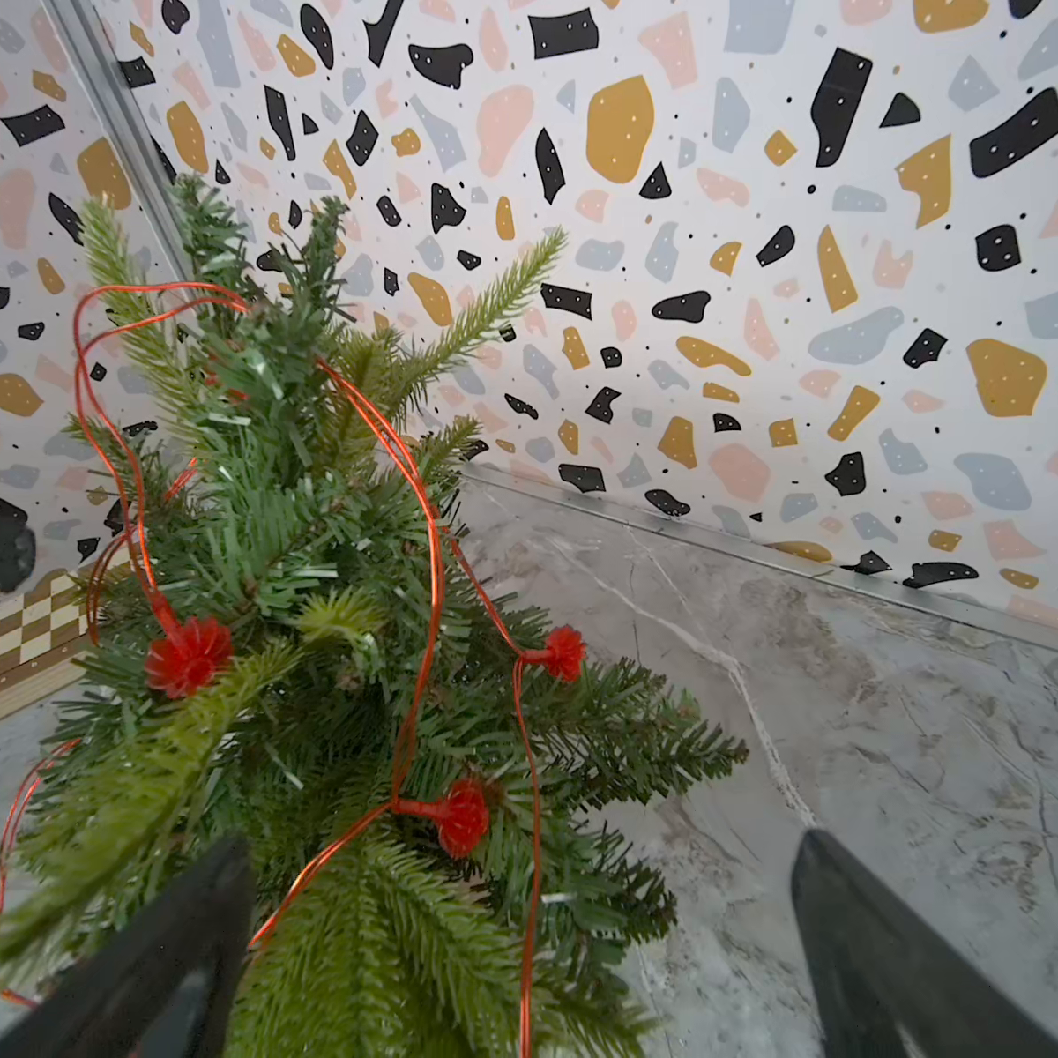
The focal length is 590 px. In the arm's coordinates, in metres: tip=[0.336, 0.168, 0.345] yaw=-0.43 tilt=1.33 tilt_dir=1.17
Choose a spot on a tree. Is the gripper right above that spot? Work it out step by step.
Tree: pixel (293, 541)
Spot straight below the gripper: (563, 1013)
Gap right in the picture ≈ -0.064 m
Gap up in the picture ≈ 0.079 m
Picture right, in the arm's axes = (cos(yaw), sin(yaw)) = (cos(-0.43), sin(-0.43)) = (0.909, -0.417)
Picture up, in the arm's axes = (-sin(yaw), cos(yaw)) = (0.417, 0.909)
Move = gap right × picture right + gap up × picture up = -0.064 × (0.909, -0.417) + 0.079 × (0.417, 0.909) = (-0.025, 0.098) m
Goal = tip + move = (0.336, 0.168) + (-0.025, 0.098) = (0.311, 0.266) m
Length of the move = √((-0.025)² + 0.098²) = 0.101 m
Lined up (within 0.02 m)? 0.101 ≥ 0.02, so no
